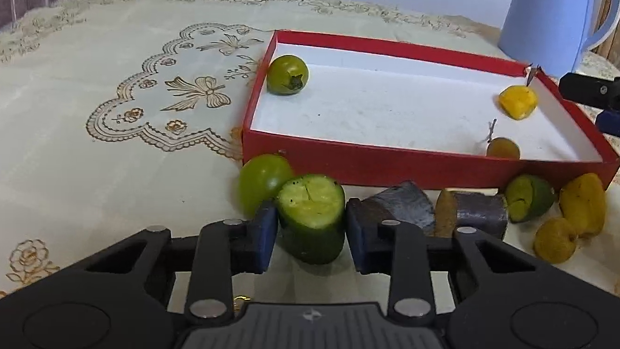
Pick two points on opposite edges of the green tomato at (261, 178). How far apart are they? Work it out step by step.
Actual size ≈ 3.2 cm
Edges: (239, 199), (284, 158)
Apparent size = √((284 − 239)² + (199 − 158)²) = 61 px
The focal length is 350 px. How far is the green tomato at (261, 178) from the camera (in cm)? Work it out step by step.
Depth = focal length × actual size / apparent size = 350 × 3.2 / 61 = 18.4 cm
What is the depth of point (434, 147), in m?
0.26
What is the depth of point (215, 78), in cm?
31.9
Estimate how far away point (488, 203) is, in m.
0.17
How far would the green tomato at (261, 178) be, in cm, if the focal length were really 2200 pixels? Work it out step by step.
Depth = focal length × actual size / apparent size = 2200 × 3.2 / 61 = 115.4 cm
